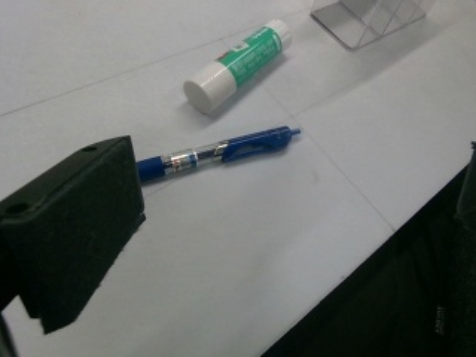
> What width must the gripper clear to close on the glue stick at (211,85)?
0.9 inches
